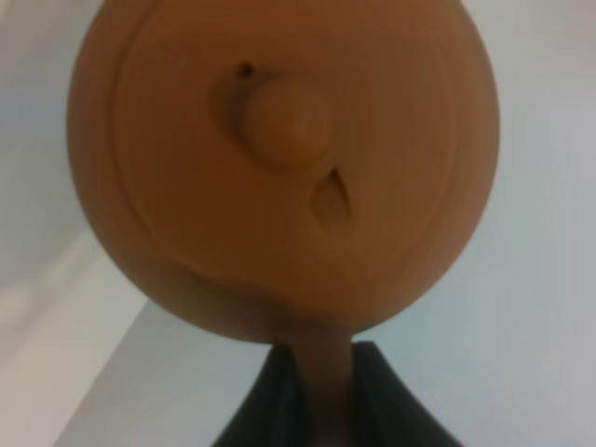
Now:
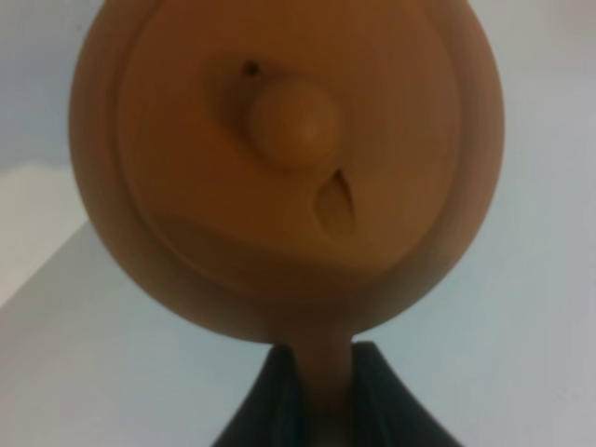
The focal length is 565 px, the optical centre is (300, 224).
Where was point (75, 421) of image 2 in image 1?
[211, 430]
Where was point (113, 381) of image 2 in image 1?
[238, 388]
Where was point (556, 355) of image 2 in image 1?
out of view
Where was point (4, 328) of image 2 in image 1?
[132, 352]
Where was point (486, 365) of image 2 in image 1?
out of view
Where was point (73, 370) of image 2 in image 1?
[200, 382]
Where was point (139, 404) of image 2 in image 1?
hidden
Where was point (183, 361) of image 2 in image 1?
hidden
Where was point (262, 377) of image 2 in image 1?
on the gripper
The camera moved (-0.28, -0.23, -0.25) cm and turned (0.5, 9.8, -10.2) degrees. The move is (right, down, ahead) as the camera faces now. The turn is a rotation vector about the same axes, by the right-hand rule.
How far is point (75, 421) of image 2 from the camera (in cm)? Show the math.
Same point in image 1: (211, 430)
Lens distortion: small
Without the rotation = (211, 430) rotated by (-0.5, -9.8, 10.2) degrees = (70, 417)
Disparity in x = 70 - 75 = -5 px, too small to triangulate
Depth by eye ≈ 29.3 cm
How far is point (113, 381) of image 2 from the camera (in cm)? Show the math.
Same point in image 1: (238, 388)
Lens distortion: small
Without the rotation = (238, 388) rotated by (-0.5, -9.8, 10.2) degrees = (107, 377)
Disparity in x = 107 - 113 = -6 px, too small to triangulate
Depth by eye ≈ 29.4 cm
